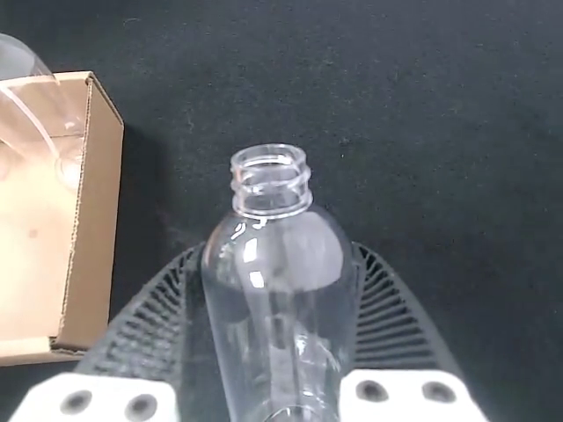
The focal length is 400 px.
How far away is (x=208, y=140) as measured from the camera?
0.838 ft

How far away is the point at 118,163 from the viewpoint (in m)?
0.246

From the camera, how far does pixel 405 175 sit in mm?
234

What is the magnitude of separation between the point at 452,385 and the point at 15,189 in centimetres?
27.2

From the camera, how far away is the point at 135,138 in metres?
0.260

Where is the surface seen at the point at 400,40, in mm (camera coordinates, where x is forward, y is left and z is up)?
(277, -86, 115)

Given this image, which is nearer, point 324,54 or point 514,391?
point 514,391

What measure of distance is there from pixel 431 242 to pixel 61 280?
206 mm

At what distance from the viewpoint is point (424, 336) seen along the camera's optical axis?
0.090 metres

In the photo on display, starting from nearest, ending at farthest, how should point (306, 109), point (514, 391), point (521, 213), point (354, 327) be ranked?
point (354, 327)
point (514, 391)
point (521, 213)
point (306, 109)

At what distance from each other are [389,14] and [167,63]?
16.2 centimetres

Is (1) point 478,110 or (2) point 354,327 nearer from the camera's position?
(2) point 354,327

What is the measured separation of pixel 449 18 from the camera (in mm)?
282

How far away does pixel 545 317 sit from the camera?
19.6cm

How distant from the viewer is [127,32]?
301 millimetres

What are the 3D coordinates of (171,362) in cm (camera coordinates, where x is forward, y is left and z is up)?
(8.9, 2.3, -3.4)

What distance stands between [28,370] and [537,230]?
0.276 metres

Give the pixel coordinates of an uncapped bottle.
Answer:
(271, 180)
